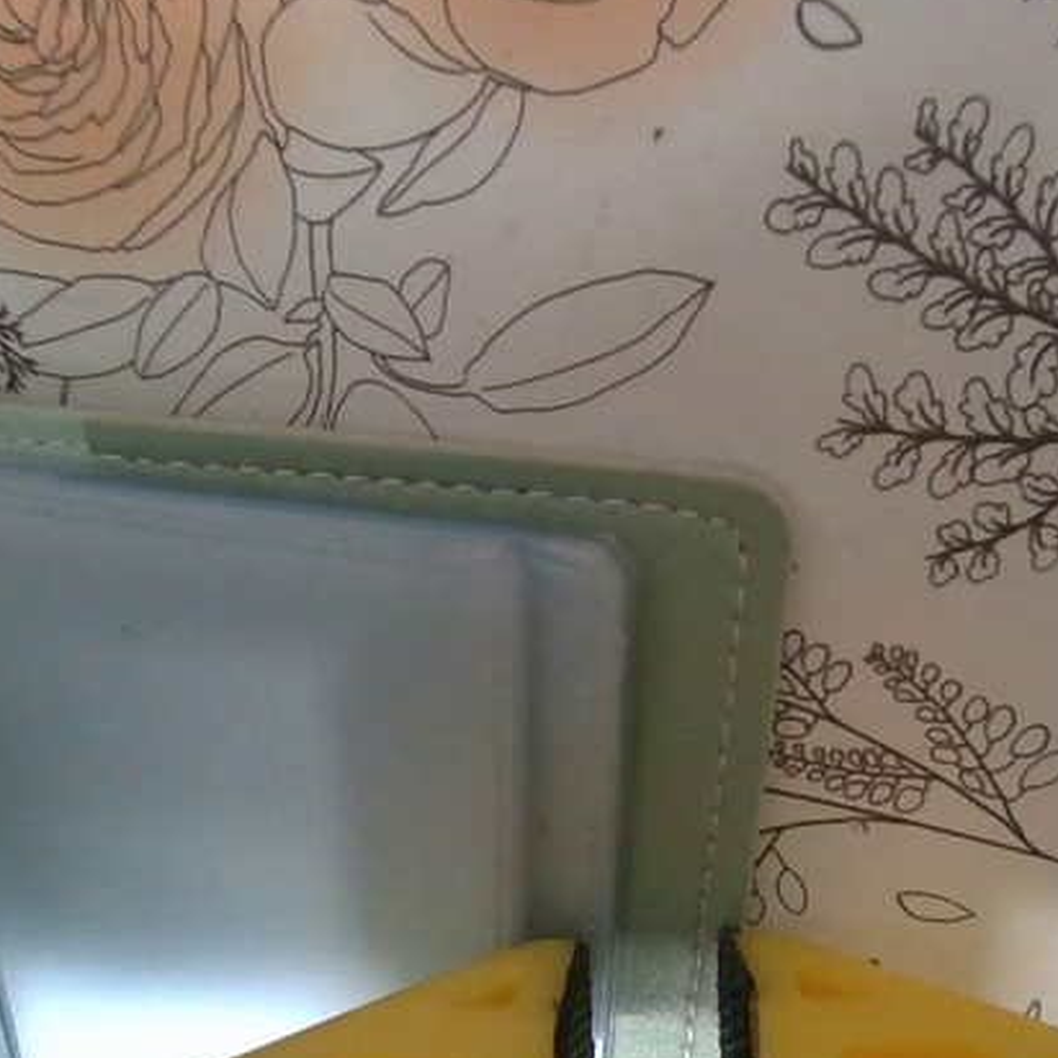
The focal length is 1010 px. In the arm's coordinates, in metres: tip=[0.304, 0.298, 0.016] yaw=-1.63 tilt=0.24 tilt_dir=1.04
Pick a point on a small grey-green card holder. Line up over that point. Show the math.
Small grey-green card holder: at (220, 729)
Where the gripper would land: (656, 979)
Offset right in the picture ≈ -0.039 m
Offset up in the picture ≈ 0.025 m
Picture right, in the arm's axes = (cos(yaw), sin(yaw)) = (cos(-1.63), sin(-1.63)) = (-0.059, -0.998)
Picture up, in the arm's axes = (-sin(yaw), cos(yaw)) = (0.998, -0.059)
Move = offset right × picture right + offset up × picture up = -0.039 × (-0.059, -0.998) + 0.025 × (0.998, -0.059) = (0.027, 0.037) m
Goal = tip + move = (0.304, 0.298) + (0.027, 0.037) = (0.331, 0.335) m
Length of the move = √(0.027² + 0.037²) = 0.046 m
Lined up to begin with (within 0.02 m)? 0.046 ≥ 0.02, so no
